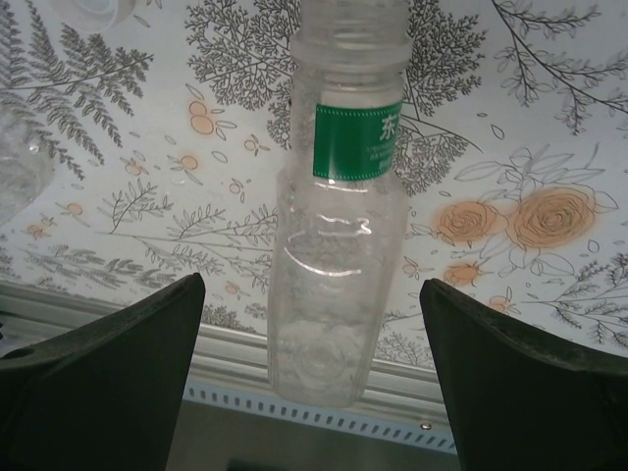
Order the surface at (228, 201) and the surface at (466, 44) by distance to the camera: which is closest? It looks like the surface at (466, 44) is nearer.
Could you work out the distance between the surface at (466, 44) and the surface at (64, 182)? Just about 21.9 cm.
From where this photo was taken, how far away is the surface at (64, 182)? That's 21.9 cm.
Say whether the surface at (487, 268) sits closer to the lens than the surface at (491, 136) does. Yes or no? no
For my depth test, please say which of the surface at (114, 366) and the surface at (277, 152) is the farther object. It's the surface at (277, 152).
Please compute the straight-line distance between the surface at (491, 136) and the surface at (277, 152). About 9.9 cm apart.
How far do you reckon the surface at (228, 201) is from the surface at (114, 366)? Just about 13.8 cm.
